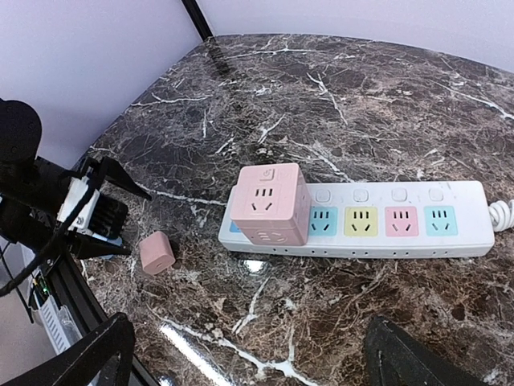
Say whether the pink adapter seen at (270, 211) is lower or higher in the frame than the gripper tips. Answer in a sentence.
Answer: In the frame, the pink adapter seen at (270, 211) appears higher than the gripper tips.
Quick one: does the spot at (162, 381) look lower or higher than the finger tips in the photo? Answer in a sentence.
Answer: The spot at (162, 381) is lower in the photo.
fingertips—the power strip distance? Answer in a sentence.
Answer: The distance from the fingertips to the power strip is 8.0 inches.
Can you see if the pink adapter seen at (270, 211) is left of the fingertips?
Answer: No.
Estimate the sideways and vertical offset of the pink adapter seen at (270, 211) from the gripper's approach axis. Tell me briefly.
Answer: Shift 0.7 inches to the right and 1.0 inches down.
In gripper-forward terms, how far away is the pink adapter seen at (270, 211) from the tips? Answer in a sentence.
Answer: In the gripper's forward direction, the gap from the tips to the pink adapter seen at (270, 211) measures 5.6 inches.
